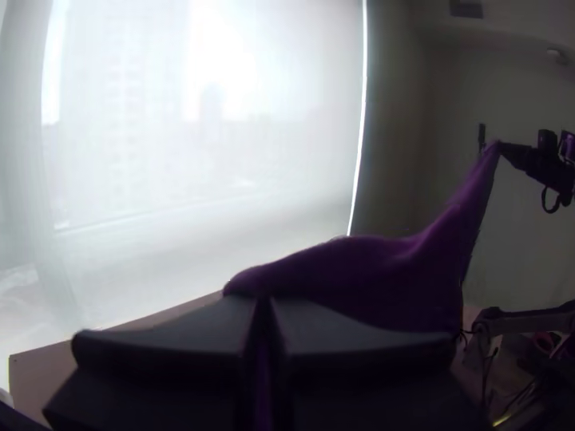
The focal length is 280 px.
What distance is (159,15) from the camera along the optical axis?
52.2cm

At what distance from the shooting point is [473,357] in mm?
497

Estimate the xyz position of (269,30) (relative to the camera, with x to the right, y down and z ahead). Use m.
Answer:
(-0.045, -0.611, 0.762)

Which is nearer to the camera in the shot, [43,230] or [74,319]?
[43,230]

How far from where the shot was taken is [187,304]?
0.71 meters

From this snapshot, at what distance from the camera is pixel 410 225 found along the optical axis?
2.08 metres

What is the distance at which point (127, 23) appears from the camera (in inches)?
18.70

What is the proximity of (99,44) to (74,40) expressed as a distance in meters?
0.07

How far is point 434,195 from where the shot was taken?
1899mm

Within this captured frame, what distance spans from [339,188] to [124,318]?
102.5 centimetres

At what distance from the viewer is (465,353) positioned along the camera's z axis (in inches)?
20.84

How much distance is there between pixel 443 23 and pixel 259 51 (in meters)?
1.40

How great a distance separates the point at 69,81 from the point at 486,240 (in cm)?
212.9

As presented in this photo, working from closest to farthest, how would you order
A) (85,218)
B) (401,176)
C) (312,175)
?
1. (85,218)
2. (312,175)
3. (401,176)

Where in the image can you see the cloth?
[408,271]

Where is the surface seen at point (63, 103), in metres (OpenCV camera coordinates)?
(-0.508, -0.267, 0.440)

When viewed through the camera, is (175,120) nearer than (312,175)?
Yes

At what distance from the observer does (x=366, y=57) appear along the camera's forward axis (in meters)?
1.16
